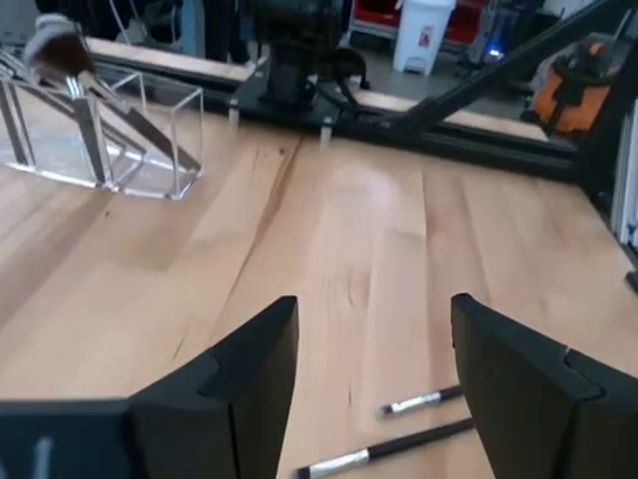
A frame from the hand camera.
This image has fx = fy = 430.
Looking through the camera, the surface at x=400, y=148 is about 19.9 inches away.
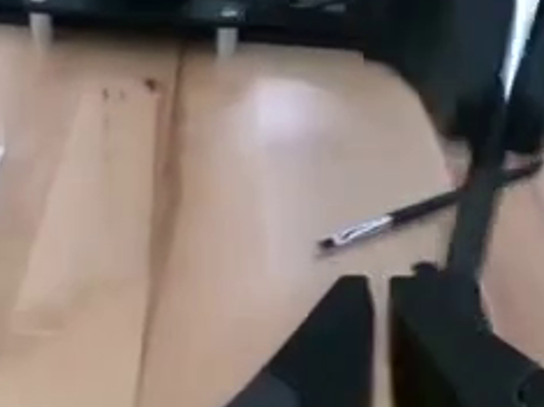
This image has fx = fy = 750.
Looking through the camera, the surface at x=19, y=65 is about 16.3 inches away.
